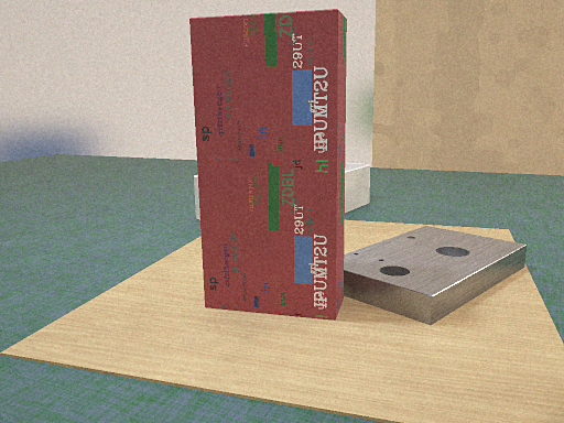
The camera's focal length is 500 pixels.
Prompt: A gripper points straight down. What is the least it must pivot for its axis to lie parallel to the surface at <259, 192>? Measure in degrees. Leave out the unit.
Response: 0

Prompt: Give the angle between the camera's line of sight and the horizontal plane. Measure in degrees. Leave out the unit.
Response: 13

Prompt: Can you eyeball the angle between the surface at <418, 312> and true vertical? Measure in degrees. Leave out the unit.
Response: 0

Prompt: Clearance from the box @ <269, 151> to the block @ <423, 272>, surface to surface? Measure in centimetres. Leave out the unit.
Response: 0.7

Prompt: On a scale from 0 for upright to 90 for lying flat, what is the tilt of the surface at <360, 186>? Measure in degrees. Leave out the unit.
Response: 0

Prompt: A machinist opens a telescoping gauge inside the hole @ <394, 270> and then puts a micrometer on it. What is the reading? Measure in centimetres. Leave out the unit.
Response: 2.4

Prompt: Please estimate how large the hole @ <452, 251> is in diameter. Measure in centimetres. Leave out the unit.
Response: 2.9

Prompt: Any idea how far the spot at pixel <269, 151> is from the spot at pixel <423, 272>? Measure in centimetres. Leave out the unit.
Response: 15.8

